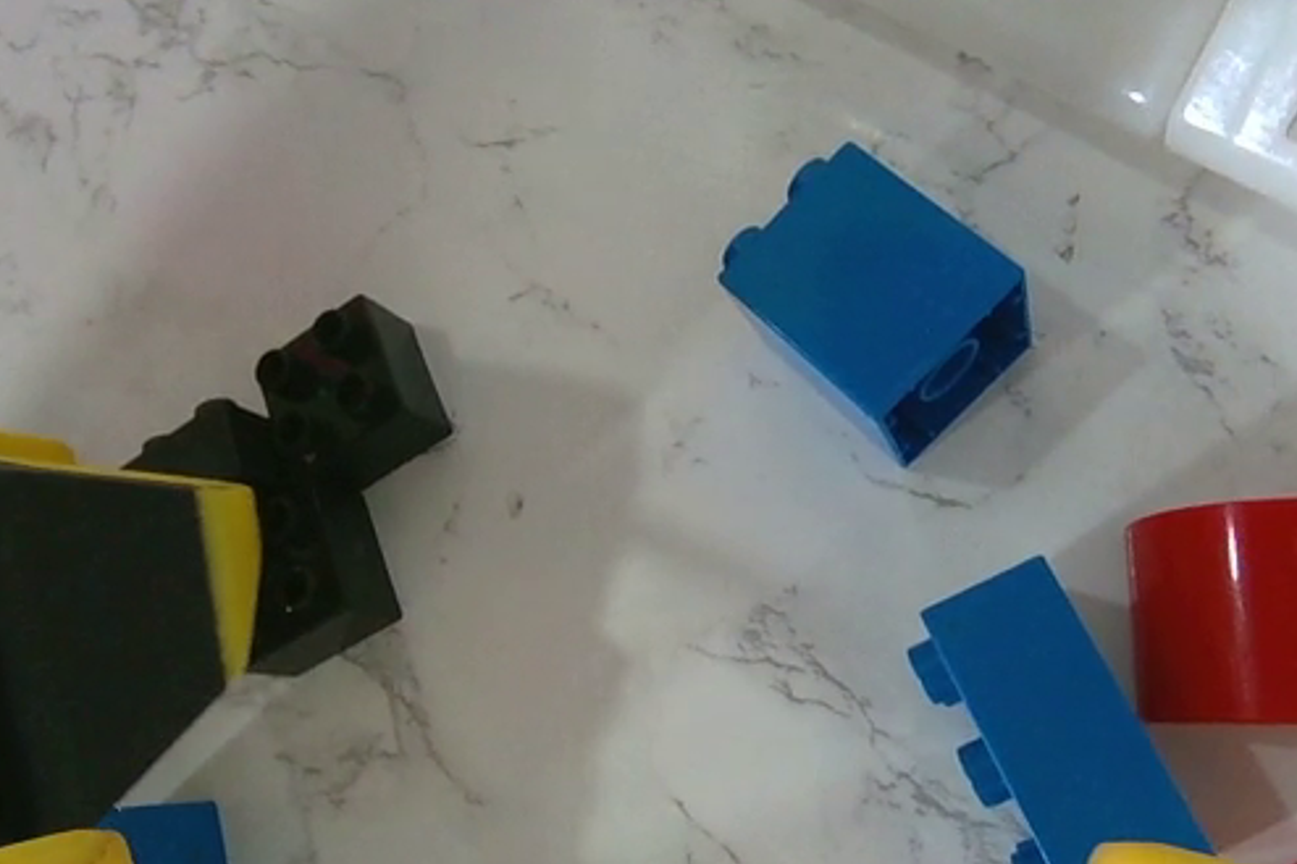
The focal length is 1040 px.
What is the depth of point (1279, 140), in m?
0.14
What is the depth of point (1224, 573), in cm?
14.7
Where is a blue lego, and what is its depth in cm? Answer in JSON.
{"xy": [904, 313], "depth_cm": 16.0}
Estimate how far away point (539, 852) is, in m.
0.20
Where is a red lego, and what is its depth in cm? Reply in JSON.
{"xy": [1282, 610], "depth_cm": 14.1}
